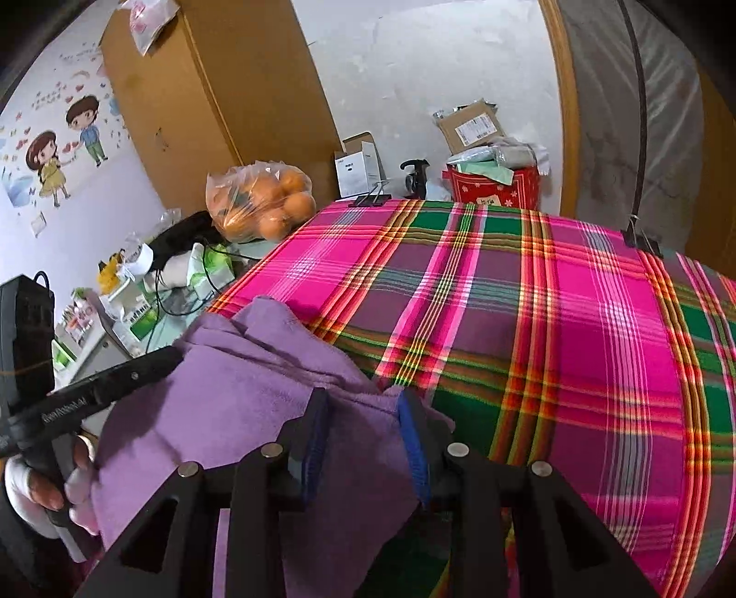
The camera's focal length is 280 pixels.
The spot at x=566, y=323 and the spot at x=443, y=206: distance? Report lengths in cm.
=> 20.0 cm
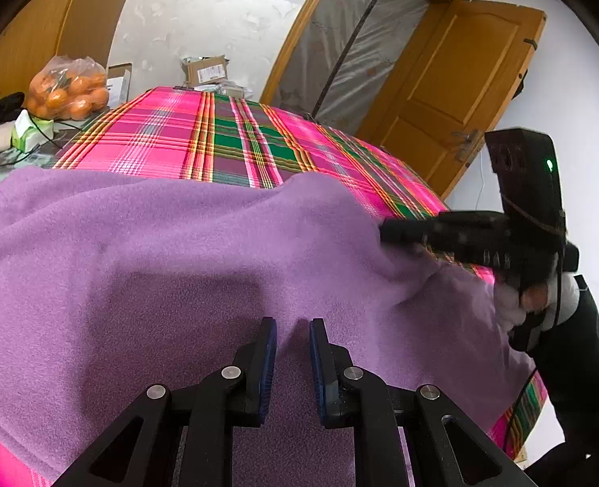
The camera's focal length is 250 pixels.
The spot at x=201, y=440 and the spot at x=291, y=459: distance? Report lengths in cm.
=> 6.1 cm
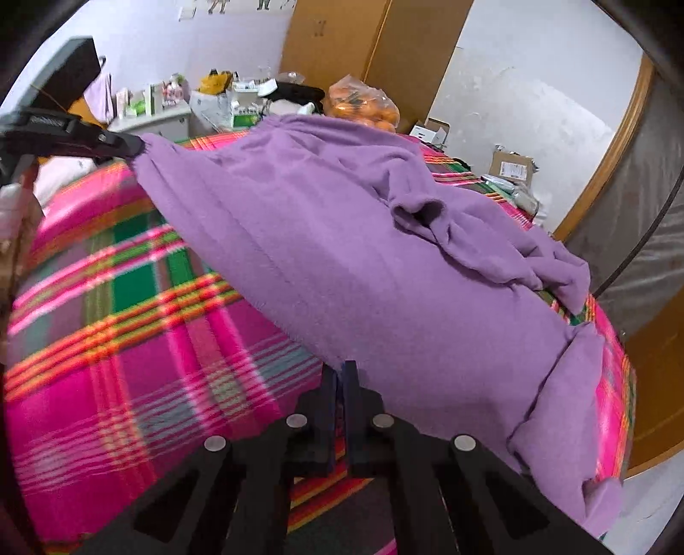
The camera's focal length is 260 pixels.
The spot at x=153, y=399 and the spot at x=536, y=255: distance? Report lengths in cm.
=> 39.5 cm
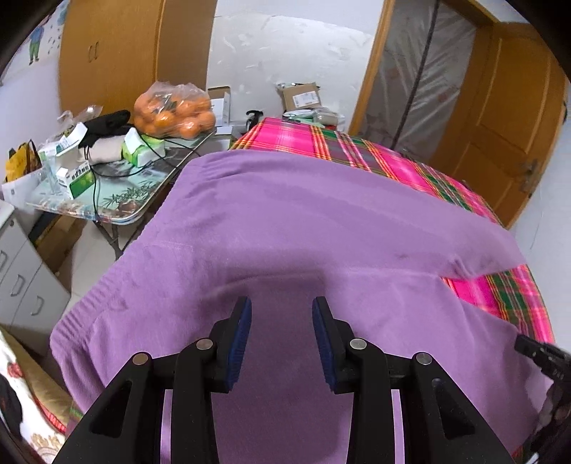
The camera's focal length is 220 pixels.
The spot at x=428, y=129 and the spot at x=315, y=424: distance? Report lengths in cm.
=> 196.4 cm
